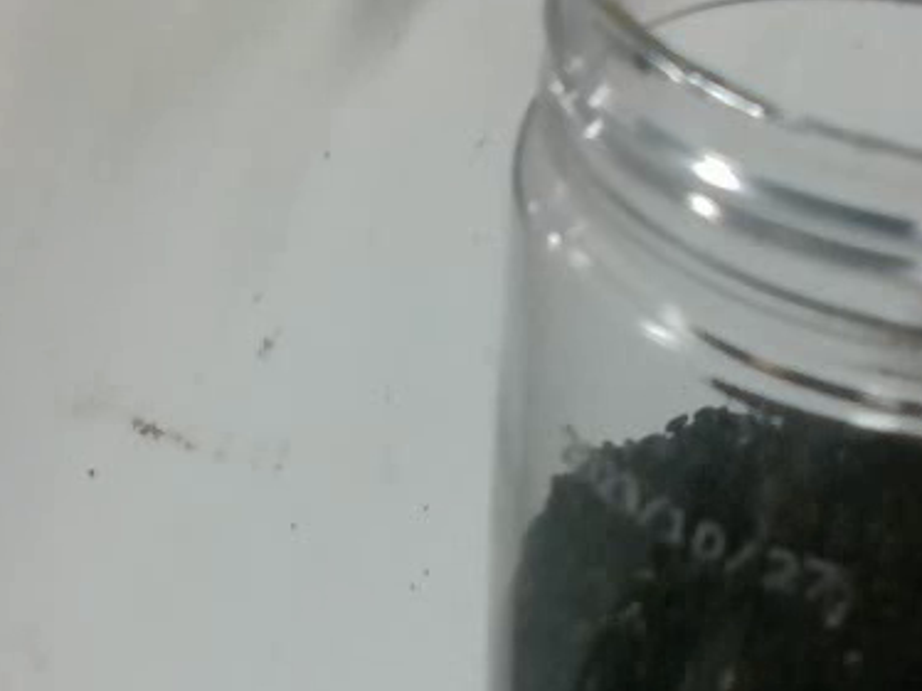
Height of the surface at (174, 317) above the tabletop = 0 mm
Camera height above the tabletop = 286 mm
